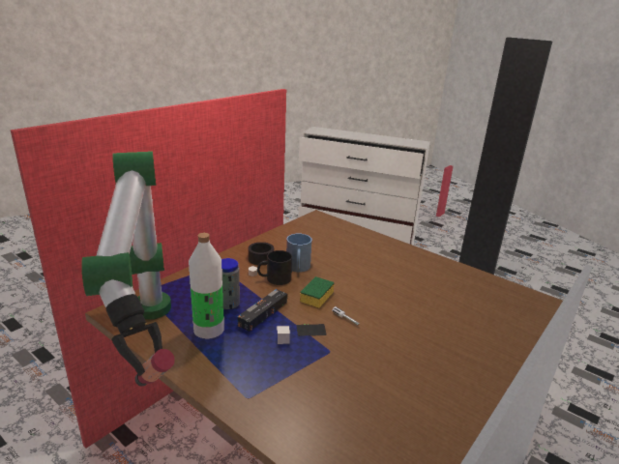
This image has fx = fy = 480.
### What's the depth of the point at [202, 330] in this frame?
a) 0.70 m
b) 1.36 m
b

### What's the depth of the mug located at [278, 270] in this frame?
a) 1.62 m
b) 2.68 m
a

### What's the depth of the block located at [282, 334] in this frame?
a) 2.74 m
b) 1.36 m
b

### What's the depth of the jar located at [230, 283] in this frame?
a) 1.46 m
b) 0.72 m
a

